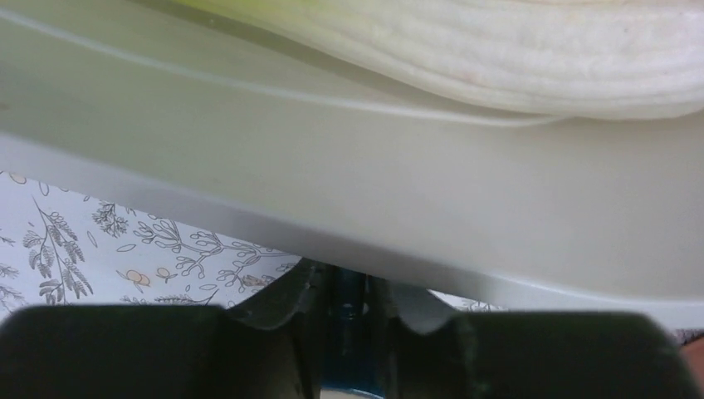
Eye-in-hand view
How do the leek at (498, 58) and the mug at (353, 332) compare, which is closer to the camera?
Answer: The leek
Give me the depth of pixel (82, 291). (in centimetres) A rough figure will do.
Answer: 22 cm
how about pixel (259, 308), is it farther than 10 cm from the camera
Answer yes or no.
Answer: No
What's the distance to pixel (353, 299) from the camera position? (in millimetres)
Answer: 117 mm
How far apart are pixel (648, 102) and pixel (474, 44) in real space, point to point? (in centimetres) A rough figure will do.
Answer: 4 cm
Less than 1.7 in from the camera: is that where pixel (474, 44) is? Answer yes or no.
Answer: No
